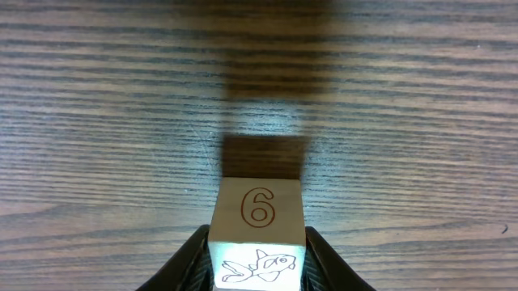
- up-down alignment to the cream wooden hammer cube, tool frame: 1.2 cm up.
